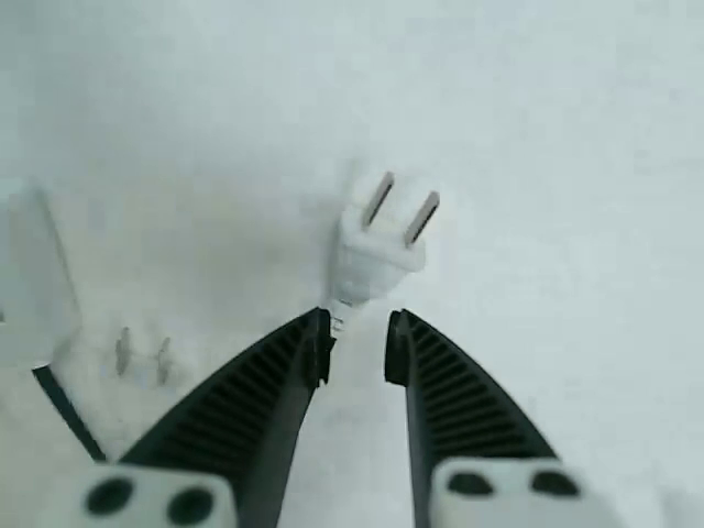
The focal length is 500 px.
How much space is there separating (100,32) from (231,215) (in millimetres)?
56

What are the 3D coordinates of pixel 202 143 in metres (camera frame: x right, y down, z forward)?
(-0.039, -0.031, 0.135)

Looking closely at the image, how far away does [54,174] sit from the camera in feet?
0.473

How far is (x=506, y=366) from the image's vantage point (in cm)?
15.9

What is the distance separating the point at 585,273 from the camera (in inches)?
5.62

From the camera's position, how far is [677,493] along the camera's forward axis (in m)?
0.176

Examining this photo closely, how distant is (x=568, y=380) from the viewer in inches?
6.26

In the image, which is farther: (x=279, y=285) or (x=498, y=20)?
(x=279, y=285)

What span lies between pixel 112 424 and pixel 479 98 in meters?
0.165

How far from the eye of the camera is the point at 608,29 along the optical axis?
116 millimetres

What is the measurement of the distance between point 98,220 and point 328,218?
69mm

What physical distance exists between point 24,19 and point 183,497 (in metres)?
0.125

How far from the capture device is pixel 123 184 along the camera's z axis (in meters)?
0.143

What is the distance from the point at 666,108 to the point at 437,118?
0.055 meters

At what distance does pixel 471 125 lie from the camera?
0.127 m

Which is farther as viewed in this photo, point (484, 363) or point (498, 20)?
point (484, 363)

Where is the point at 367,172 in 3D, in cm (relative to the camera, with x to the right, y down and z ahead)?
(0.6, -2.3, 13.4)

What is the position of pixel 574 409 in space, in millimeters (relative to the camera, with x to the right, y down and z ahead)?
(75, 50, 164)

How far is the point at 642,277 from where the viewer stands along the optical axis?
14.2 centimetres

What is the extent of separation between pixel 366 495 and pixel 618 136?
0.482 feet
